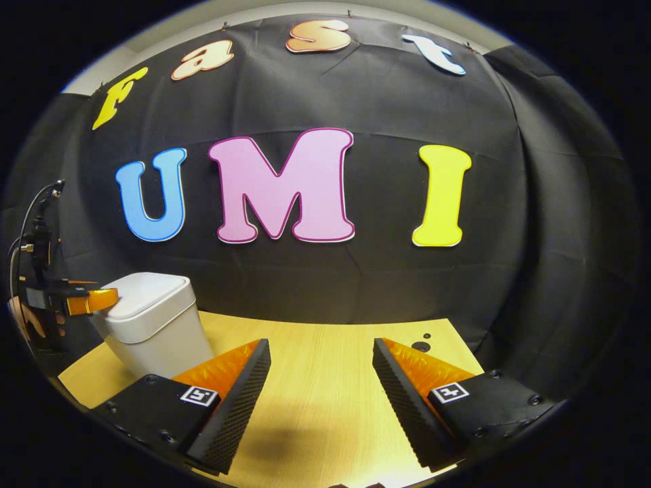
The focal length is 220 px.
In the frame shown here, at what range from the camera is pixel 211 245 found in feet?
1.833

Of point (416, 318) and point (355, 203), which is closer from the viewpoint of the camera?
point (355, 203)

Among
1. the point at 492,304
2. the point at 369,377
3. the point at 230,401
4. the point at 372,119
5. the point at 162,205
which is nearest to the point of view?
the point at 230,401

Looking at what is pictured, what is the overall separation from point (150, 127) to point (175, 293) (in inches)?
23.98

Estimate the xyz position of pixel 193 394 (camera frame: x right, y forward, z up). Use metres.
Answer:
(-0.053, 0.056, -0.071)

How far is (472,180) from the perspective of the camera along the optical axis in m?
0.507

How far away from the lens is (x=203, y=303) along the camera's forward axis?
0.640 metres

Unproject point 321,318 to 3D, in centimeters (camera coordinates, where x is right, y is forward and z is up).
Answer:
(-0.9, 65.6, -27.0)

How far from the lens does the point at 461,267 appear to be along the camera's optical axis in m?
0.593

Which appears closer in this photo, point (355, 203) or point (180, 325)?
point (180, 325)

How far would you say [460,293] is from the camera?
62.5 centimetres

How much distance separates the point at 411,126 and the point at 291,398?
30.94 inches

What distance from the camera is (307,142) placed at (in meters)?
0.469

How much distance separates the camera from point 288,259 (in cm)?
57.7

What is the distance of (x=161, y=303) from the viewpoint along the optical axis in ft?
0.896

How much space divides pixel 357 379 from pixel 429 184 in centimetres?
58.0

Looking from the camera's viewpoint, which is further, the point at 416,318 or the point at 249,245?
the point at 416,318

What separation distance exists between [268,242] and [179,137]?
0.446m

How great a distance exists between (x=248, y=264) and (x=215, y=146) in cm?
38.4

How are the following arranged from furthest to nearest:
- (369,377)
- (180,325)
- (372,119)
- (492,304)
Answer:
(492,304)
(372,119)
(369,377)
(180,325)

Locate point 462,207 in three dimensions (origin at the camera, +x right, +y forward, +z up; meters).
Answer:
(0.398, 0.531, 0.122)

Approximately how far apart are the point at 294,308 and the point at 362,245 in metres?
0.302

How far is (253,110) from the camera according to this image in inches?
17.35
